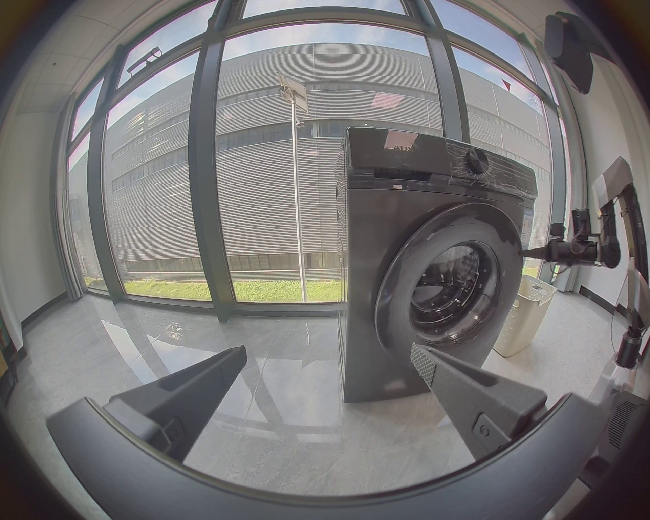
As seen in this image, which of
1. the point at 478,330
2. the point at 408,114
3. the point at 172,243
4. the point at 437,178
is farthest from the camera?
the point at 172,243

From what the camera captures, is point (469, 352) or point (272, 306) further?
point (272, 306)

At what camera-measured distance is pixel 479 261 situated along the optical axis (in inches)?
15.28

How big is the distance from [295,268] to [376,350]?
735 mm

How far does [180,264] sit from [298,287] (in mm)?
907

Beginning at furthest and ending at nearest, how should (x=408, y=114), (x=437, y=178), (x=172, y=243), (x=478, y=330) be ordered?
(x=172, y=243) > (x=408, y=114) > (x=478, y=330) > (x=437, y=178)

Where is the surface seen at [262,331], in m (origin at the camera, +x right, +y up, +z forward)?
(-0.361, -0.431, 0.958)

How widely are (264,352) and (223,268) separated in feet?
1.926

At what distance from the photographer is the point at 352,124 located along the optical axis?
80.6cm

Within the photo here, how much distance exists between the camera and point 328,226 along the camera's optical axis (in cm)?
98.9

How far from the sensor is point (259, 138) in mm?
835

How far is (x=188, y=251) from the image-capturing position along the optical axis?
1.040m

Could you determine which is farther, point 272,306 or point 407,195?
point 272,306

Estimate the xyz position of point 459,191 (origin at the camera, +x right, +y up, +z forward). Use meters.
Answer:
(0.290, 0.145, 0.302)

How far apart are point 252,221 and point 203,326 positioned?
758 mm

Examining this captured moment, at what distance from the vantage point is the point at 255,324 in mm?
1018

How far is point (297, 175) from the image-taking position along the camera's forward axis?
90.4 cm

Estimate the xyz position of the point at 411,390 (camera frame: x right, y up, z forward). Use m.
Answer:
(0.321, -0.485, 0.510)

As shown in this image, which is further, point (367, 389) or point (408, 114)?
point (408, 114)

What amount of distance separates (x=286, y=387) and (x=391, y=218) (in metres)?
0.728

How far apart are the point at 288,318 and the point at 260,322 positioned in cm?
18.0

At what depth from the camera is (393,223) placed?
1.090 ft

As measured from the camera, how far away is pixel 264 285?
3.645 ft
